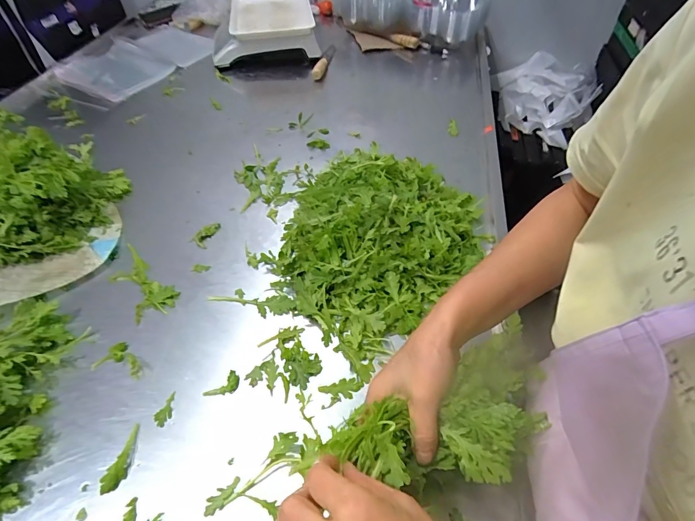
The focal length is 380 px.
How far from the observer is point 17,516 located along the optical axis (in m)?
0.363

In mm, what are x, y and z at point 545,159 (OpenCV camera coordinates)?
(570, -290, 1095)

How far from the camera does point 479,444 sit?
0.297 meters

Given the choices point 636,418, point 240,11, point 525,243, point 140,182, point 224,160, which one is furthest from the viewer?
point 240,11

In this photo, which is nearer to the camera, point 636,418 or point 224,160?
point 636,418

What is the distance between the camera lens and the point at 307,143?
0.751m

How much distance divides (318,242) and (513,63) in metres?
1.269

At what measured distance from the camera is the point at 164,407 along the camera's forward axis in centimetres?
43.0

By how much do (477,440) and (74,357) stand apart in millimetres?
469

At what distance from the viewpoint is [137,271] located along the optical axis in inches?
21.62

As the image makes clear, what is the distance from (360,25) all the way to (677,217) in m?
1.084

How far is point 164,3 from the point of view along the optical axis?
1.081 m

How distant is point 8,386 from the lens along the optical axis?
1.351 ft

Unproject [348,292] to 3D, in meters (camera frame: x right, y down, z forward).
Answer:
(0.001, 0.043, 0.507)

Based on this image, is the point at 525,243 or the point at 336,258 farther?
the point at 336,258

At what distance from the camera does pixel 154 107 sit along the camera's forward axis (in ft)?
2.706

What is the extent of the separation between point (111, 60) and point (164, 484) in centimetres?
94.9

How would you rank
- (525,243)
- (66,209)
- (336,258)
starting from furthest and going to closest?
1. (66,209)
2. (336,258)
3. (525,243)

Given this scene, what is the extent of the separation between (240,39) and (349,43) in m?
0.356

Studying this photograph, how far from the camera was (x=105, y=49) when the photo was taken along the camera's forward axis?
94.9 cm

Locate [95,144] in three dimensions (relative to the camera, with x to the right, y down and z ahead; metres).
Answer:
(-0.468, -0.216, 0.709)

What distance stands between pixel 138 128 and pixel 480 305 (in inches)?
29.89

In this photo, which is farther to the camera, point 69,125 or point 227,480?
point 69,125
